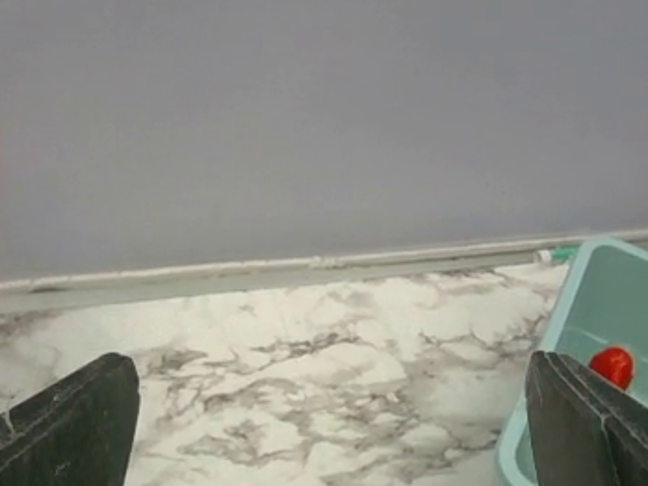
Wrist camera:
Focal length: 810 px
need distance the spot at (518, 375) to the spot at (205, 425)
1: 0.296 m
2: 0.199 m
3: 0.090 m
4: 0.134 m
1: 0.296 m

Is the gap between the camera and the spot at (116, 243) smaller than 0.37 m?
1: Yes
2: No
2: No

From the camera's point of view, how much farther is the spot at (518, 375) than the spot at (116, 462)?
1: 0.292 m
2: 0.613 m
2: 0.613 m

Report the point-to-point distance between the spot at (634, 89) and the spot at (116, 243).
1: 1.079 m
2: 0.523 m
2: 0.523 m

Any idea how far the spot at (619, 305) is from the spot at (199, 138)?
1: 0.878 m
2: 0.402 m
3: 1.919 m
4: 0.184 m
2: 0.402 m

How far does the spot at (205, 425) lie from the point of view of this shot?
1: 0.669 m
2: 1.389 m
1: 0.669 m

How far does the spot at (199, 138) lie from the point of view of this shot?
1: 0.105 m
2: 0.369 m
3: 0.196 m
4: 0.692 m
4: 0.692 m

